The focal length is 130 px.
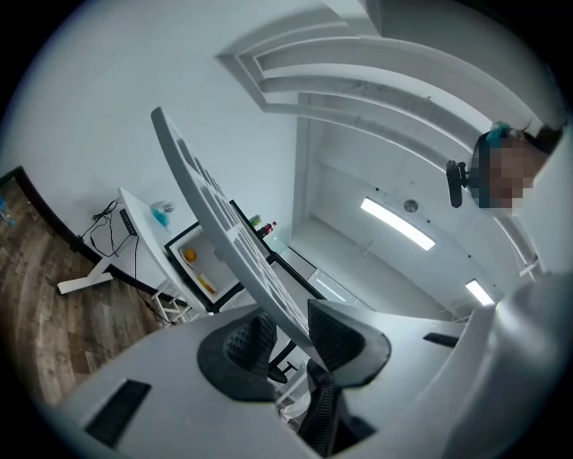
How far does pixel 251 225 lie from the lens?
759 millimetres

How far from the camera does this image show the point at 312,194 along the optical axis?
292.2 cm

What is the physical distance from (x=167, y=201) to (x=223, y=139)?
2.157 feet

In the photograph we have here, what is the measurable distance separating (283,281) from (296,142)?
1923 mm

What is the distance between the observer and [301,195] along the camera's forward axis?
273.2cm

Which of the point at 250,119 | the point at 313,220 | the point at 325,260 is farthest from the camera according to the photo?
the point at 313,220

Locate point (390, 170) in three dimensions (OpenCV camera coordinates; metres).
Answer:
(1.482, -0.884, 1.579)

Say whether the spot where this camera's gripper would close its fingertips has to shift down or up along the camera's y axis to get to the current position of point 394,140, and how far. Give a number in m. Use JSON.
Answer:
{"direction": "up", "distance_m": 0.582}

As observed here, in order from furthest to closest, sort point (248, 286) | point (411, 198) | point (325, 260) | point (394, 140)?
point (325, 260)
point (411, 198)
point (394, 140)
point (248, 286)

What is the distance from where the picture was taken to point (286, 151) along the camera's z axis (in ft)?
5.15

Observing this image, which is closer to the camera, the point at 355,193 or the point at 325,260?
the point at 355,193

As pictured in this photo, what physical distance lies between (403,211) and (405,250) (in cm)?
88.5

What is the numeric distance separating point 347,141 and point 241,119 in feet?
5.31

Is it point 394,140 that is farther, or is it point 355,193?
point 355,193

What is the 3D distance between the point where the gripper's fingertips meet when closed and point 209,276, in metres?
0.88

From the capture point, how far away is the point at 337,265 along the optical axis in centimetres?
278.5

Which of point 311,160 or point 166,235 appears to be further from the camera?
point 311,160

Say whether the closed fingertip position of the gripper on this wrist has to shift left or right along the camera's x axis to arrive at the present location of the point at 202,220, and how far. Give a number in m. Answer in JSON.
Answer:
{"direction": "left", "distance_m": 0.052}

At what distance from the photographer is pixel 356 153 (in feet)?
5.86

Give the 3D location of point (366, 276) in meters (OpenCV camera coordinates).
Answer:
(1.684, 0.965, 2.590)

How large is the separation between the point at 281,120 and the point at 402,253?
301.2cm

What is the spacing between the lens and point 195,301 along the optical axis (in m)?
0.52

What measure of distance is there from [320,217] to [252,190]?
2.20 m

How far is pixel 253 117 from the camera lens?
996 mm

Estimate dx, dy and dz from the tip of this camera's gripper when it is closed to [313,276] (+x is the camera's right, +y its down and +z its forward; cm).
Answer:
(53.4, 90.1, 265.4)

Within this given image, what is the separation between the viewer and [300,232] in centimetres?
327.4

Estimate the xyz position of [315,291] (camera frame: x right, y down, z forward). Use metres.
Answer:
(0.138, 0.305, 0.645)
